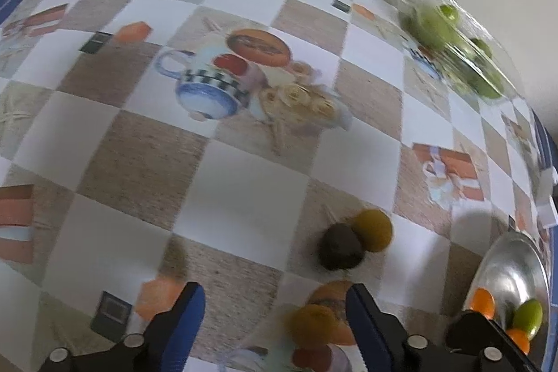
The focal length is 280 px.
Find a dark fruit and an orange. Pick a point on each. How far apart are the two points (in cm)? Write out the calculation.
Dark fruit: at (341, 249), depth ≈ 14.3 cm
Orange: at (483, 301), depth ≈ 15.1 cm
Difference across the image ≈ 12.7 cm
Depth difference = 15.1 - 14.3 = 0.8 cm
Total distance = sqrt(difference across the image^2 + depth difference^2) = sqrt(12.7^2 + 0.8^2) = 12.7 cm
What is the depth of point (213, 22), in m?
0.18
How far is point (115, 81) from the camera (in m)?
0.15
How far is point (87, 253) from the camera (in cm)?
12.5
